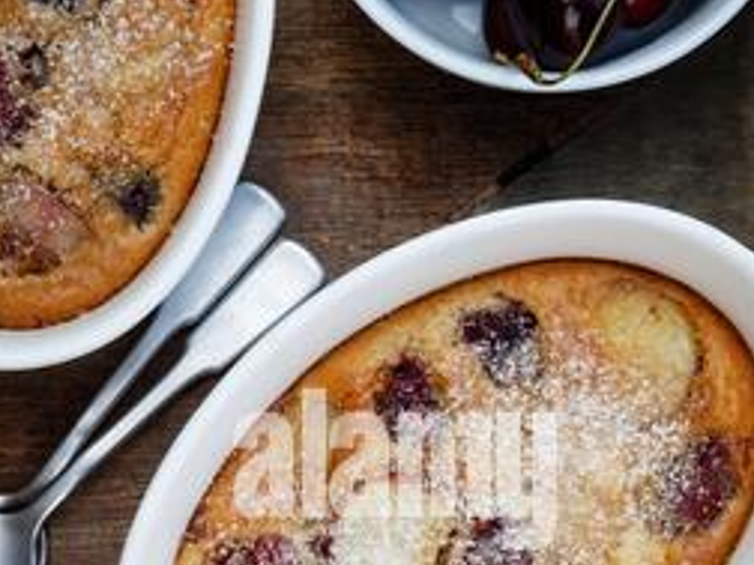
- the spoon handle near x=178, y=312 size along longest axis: 3.6 inches
